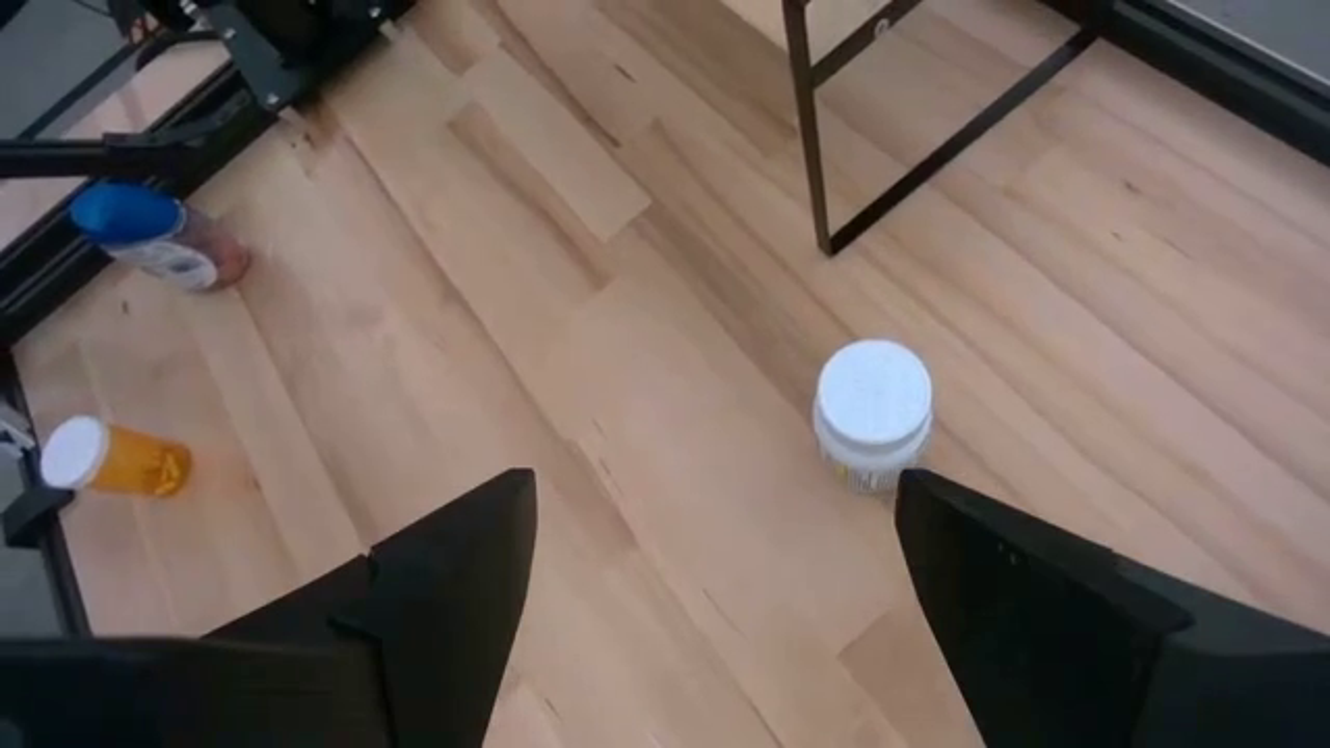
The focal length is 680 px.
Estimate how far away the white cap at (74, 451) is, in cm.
39.7
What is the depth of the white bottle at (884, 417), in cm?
25.7
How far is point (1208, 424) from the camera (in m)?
0.312
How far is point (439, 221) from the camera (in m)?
0.478
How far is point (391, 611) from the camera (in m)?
0.062
